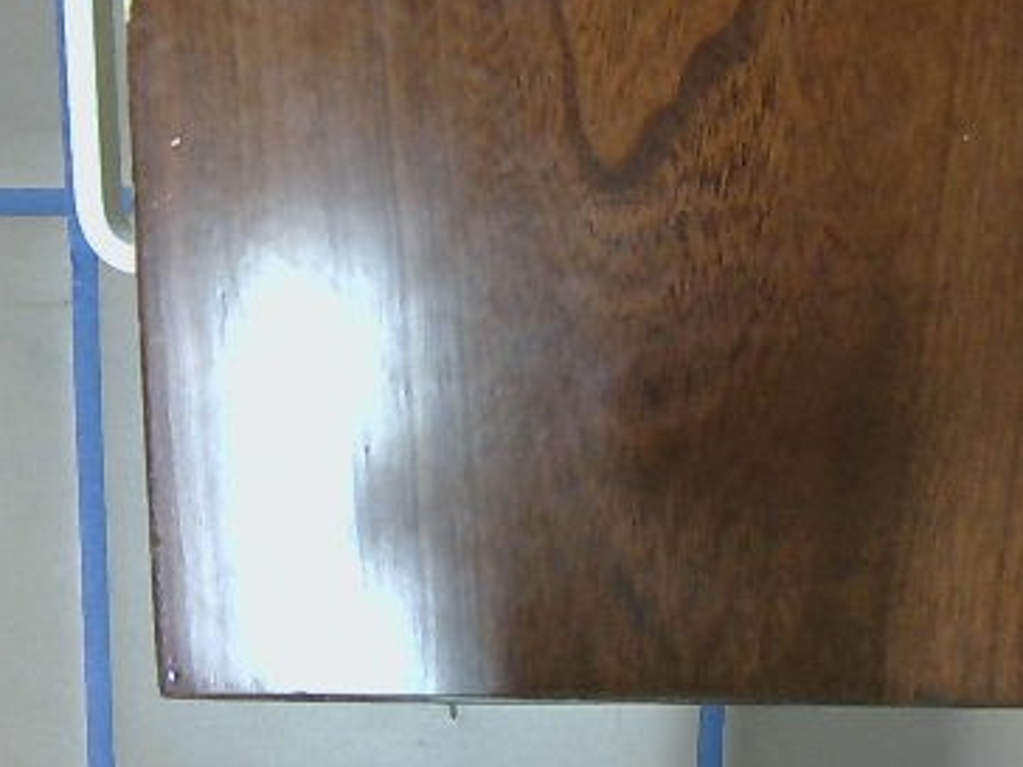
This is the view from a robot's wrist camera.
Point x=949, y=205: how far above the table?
Its height is 0.0 inches.
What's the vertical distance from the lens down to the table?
The camera is at 11.0 inches.
